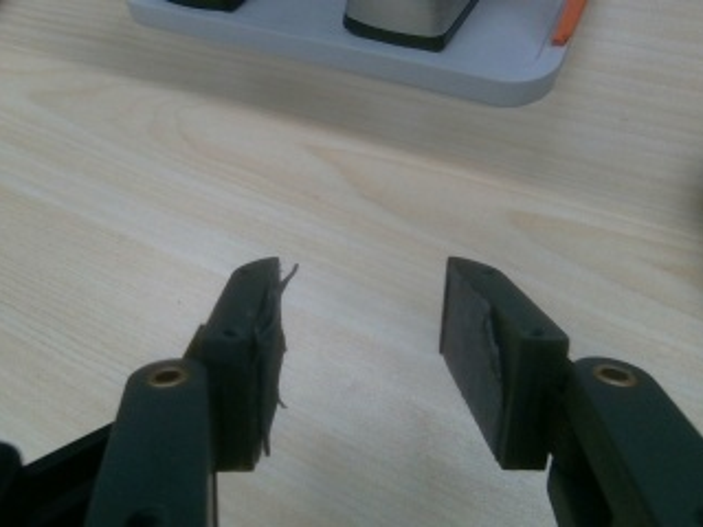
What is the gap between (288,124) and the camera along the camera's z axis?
20.9cm

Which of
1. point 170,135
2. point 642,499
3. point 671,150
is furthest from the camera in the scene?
point 170,135

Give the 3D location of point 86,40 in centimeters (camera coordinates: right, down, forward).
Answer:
(-14.9, -12.6, 25.7)

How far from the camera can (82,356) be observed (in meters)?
0.16

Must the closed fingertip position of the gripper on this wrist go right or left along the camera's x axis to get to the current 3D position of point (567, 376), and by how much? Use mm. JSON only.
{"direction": "right", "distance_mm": 31}

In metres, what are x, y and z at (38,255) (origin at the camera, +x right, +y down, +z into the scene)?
(-0.125, -0.003, 0.180)

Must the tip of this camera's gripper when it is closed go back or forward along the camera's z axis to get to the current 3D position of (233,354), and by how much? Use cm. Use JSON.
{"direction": "back", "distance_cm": 4.4}

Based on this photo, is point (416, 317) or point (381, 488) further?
point (416, 317)

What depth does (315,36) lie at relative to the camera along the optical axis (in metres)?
0.22

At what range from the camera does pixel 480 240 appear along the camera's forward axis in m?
0.17

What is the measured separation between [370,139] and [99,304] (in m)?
0.12

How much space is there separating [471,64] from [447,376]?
0.13m

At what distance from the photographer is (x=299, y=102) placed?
21.6cm

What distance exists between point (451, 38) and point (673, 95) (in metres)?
0.09

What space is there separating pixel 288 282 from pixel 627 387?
116 millimetres

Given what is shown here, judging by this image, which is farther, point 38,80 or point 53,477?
point 38,80

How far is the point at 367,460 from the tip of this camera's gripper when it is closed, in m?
0.05

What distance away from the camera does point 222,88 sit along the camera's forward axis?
0.738 feet

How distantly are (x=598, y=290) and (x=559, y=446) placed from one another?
9.8 centimetres

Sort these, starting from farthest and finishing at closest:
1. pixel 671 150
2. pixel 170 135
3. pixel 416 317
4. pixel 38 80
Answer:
pixel 38 80 > pixel 170 135 > pixel 671 150 > pixel 416 317

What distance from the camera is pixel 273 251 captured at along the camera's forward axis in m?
0.17

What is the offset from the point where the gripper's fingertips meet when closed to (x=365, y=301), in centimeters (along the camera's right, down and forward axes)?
(0.3, 0.4, 4.8)

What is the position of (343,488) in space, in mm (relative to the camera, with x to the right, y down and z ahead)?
(-2, 62, 131)

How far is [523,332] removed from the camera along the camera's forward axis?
7.5 centimetres

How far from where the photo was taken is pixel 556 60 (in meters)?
0.20

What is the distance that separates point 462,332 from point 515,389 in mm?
22

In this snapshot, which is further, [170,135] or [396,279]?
[170,135]
